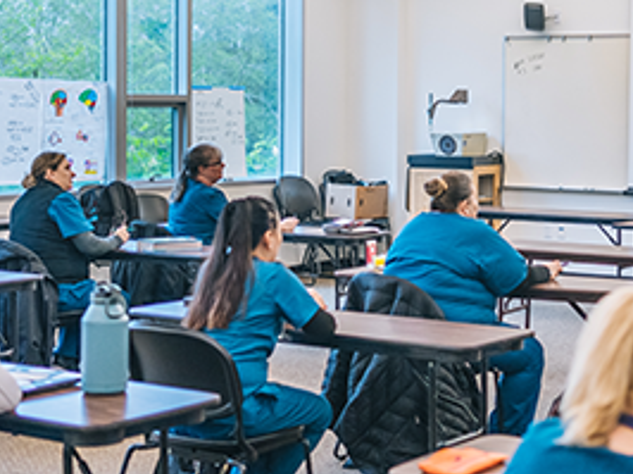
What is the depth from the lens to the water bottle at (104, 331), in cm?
299.8
